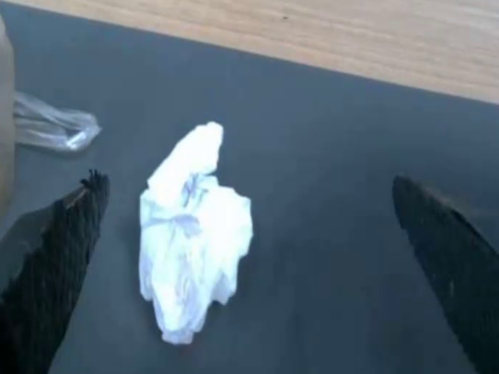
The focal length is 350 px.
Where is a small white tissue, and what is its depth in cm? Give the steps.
Pixel: (196, 227)
Edge pixels: (141, 232), (252, 233)
Span in pixels = √((252 − 141)² + (233 − 232)²) = 111 px
Actual span ≈ 4.7 cm
Distance from the camera = focal length × actual span / span in pixels = 350 × 4.7 / 111 = 14.8 cm
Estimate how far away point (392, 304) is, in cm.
17.1
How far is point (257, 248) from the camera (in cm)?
17.2
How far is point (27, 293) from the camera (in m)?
0.08
